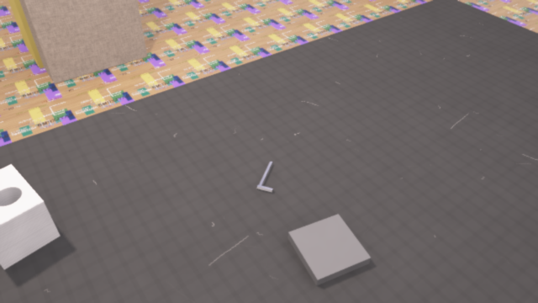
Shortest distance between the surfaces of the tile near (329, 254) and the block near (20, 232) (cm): 20
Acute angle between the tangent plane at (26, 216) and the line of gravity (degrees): 1
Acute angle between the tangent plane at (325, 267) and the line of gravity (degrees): 90
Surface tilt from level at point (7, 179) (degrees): 0
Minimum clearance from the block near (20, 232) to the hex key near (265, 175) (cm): 18
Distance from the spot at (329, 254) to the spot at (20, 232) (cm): 25
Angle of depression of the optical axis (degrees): 42
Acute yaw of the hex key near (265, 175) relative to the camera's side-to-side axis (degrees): 72
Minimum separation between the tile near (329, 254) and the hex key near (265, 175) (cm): 5
